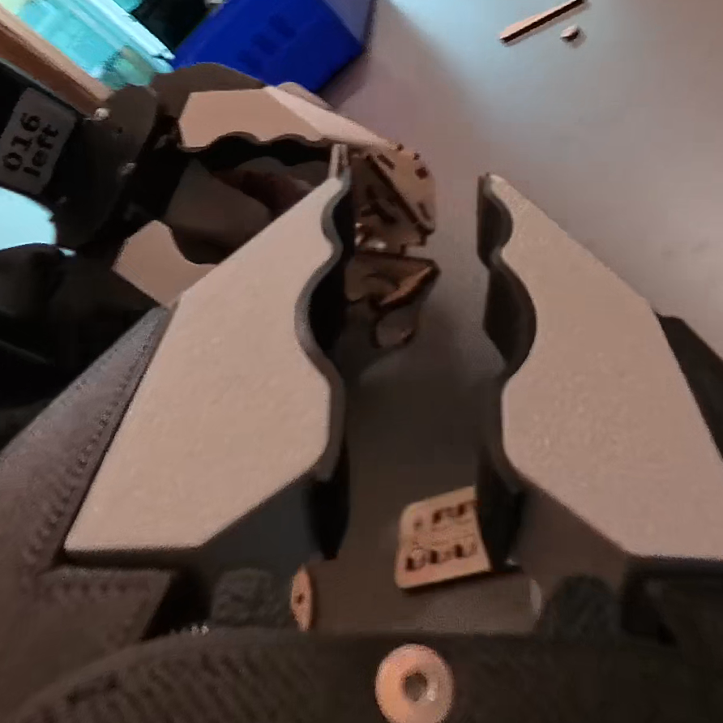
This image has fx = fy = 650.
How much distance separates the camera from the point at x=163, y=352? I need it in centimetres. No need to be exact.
It's 9 cm away.
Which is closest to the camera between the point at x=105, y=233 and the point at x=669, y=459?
The point at x=669, y=459 is nearer the lens.
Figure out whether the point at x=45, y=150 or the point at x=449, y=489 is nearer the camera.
Pretty sure it's the point at x=449, y=489.
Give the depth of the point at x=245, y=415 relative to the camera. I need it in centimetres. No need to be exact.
8 cm or so.
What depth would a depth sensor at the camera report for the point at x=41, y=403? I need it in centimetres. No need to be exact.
Roughly 42 cm.
